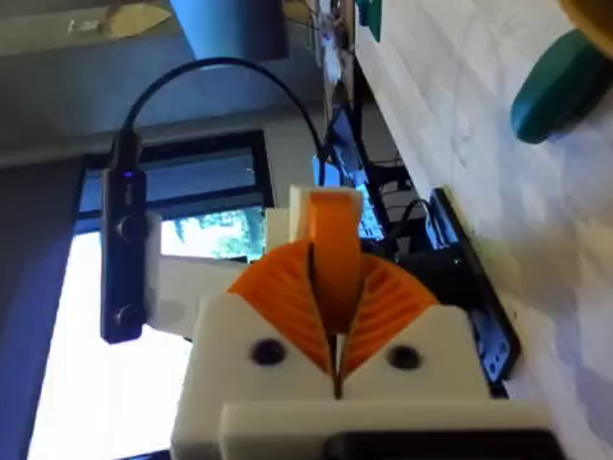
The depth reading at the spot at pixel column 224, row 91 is 3.88 m.
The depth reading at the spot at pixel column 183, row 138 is 4.01 m.
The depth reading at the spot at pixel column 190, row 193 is 3.82 m.
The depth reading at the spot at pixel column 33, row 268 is 3.30 m.
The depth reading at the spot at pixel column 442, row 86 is 0.49 m.
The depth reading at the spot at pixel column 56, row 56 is 3.33 m.
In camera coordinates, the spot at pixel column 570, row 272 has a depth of 0.30 m.
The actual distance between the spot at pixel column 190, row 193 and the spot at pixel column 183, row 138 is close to 0.53 m.
